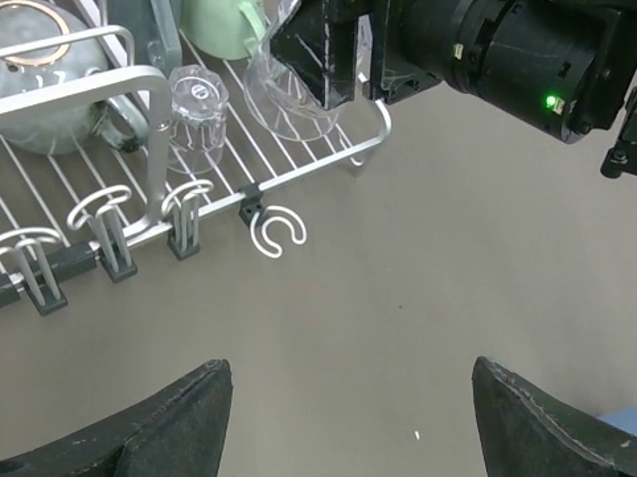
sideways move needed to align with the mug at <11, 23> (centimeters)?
23.0 centimeters left
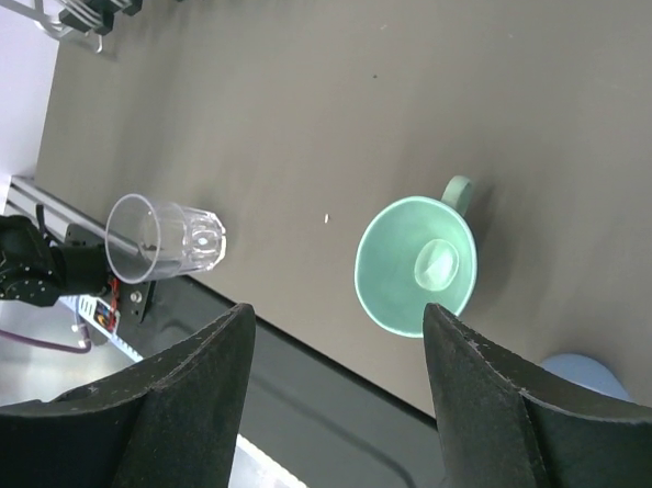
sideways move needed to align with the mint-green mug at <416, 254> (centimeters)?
5.8 centimeters right
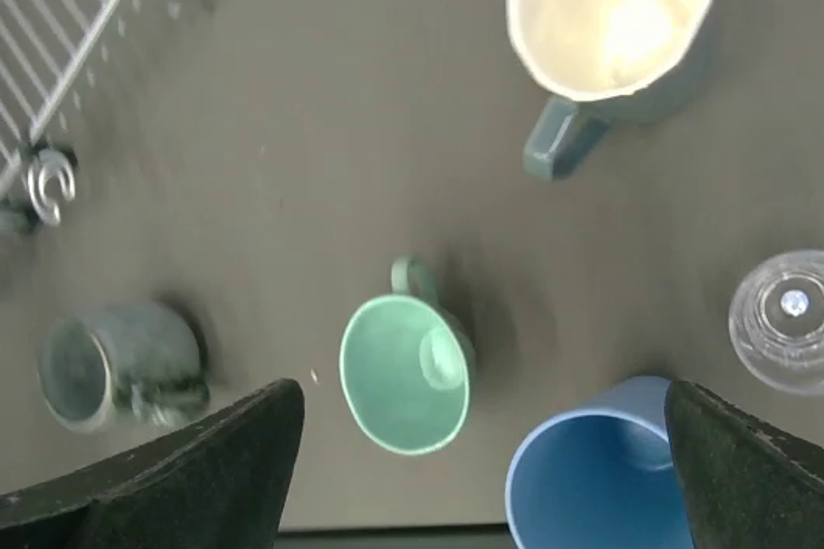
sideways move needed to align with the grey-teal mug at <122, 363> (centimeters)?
25.9 centimeters left
